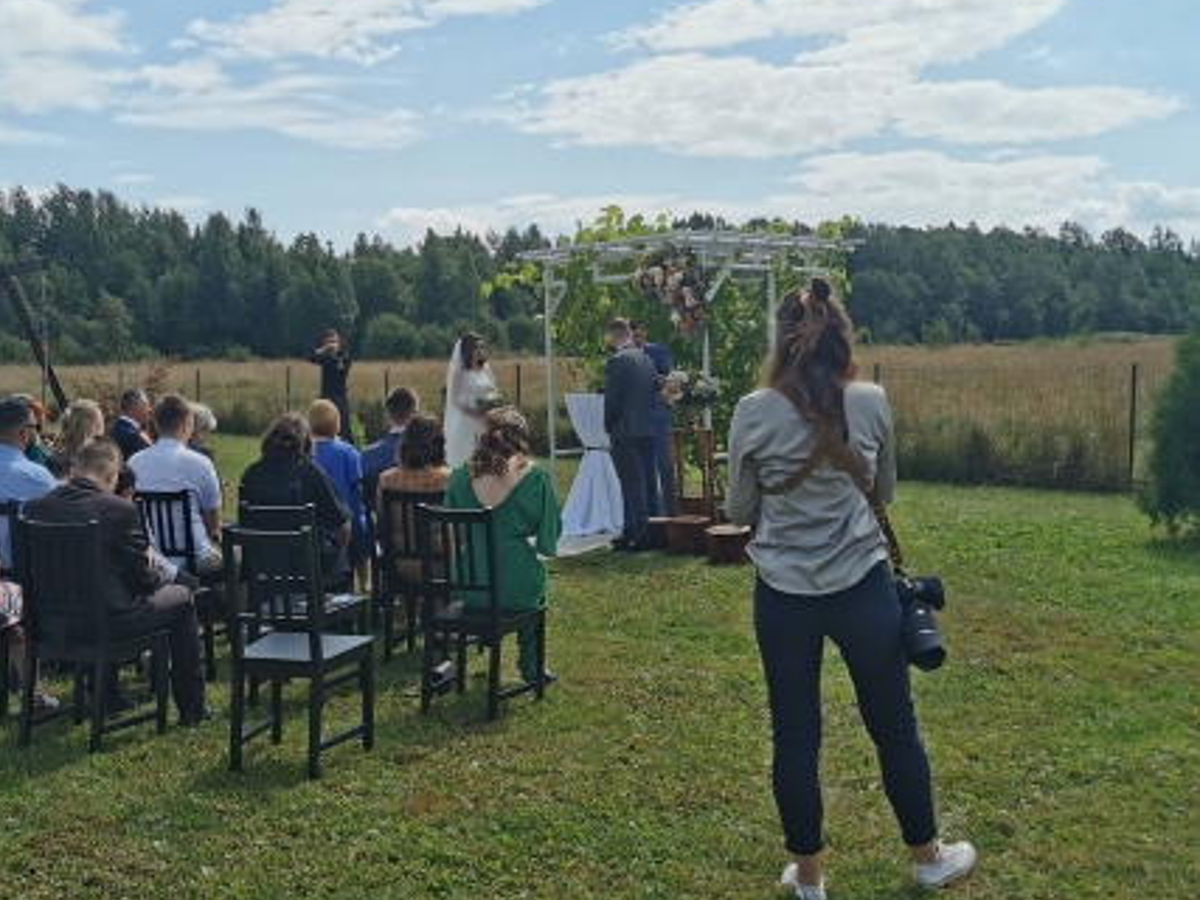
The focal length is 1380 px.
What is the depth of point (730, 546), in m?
9.72
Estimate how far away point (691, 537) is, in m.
10.27
